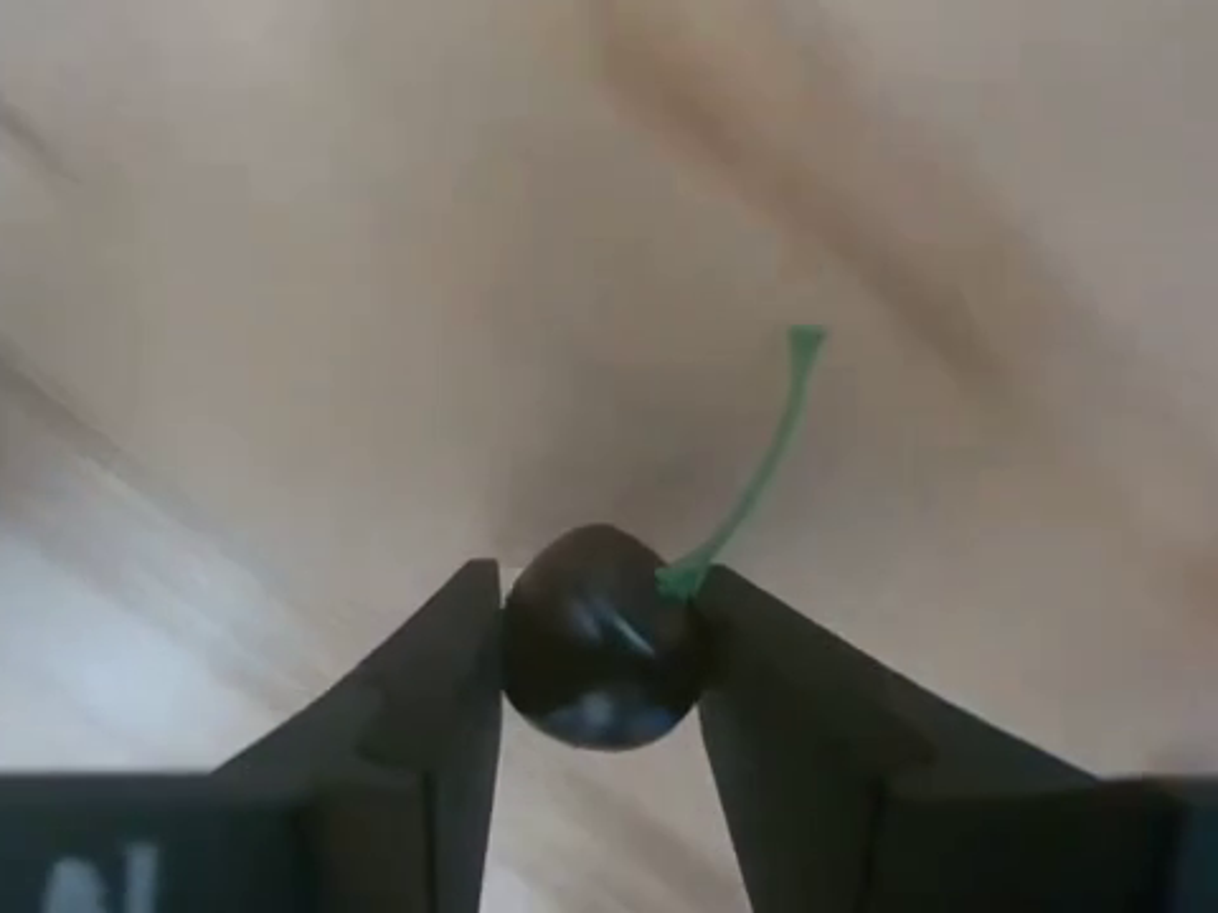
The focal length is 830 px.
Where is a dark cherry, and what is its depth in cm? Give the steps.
Position in the image: (602, 637)
Opposite edges: (519, 578), (685, 711)
Size in the image = √((685 − 519)² + (711 − 578)²) = 213 px
True size ≈ 2.5 cm
Distance = focal length × true size / size in the image = 830 × 2.5 / 213 = 9.7 cm
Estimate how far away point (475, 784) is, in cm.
7.6
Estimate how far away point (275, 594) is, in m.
0.117
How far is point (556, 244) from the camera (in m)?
0.096
